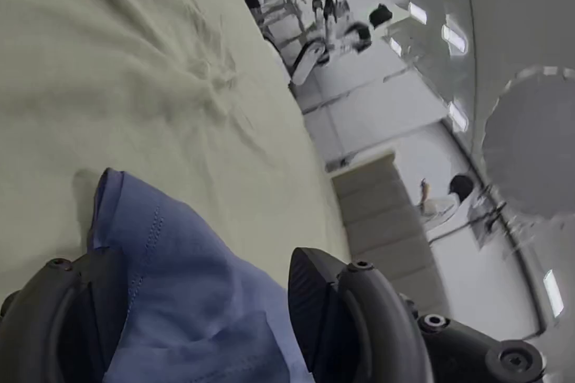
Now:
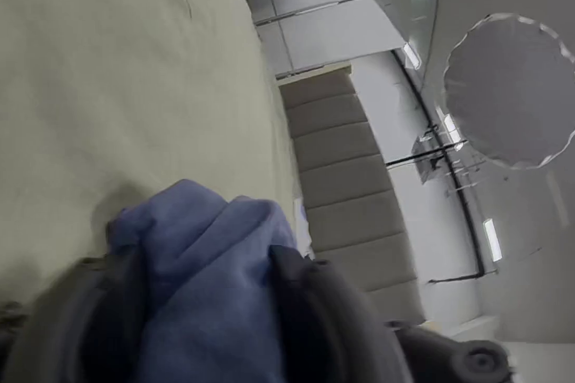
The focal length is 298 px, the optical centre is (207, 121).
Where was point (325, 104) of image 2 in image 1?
[373, 191]
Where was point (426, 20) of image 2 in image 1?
[468, 78]
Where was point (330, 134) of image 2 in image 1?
[379, 219]
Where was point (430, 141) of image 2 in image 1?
[485, 204]
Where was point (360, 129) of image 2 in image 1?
[406, 211]
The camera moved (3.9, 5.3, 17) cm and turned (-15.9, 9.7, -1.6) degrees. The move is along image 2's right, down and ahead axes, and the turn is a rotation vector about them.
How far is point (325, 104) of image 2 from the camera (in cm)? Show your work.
Match in image 1: (373, 191)
Lens distortion: too large to triangulate
Depth by eye ~ 122.4 cm
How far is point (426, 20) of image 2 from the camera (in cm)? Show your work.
Match in image 1: (468, 78)
Lens distortion: too large to triangulate
Depth by eye ~ 683.2 cm
